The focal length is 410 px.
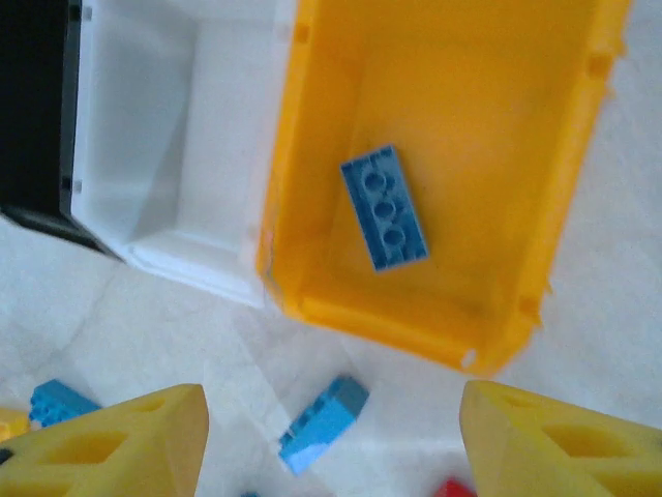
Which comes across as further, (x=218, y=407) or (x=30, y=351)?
(x=30, y=351)

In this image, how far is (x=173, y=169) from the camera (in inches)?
10.98

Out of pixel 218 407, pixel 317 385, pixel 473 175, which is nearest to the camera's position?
pixel 473 175

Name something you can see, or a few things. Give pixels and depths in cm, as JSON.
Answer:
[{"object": "orange-yellow bin", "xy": [310, 155], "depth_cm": 19.7}, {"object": "blue lego", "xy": [323, 421], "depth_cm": 24.8}]

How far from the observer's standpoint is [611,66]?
13.6 centimetres

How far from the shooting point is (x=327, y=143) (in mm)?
211

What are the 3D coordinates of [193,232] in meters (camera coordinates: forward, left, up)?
(0.292, 0.095, 0.013)

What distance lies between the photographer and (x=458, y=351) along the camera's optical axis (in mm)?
200

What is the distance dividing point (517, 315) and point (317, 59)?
0.135 metres

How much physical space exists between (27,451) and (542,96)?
0.791ft

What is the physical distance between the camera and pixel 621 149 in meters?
0.203

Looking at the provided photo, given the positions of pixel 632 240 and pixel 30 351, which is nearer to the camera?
pixel 632 240

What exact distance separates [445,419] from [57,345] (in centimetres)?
34.2

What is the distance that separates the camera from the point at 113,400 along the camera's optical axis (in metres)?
0.354

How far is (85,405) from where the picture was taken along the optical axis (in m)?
0.356

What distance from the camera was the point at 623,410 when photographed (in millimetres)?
220

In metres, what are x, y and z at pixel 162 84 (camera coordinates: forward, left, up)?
(0.254, 0.103, 0.104)

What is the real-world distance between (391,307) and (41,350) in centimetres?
34.4
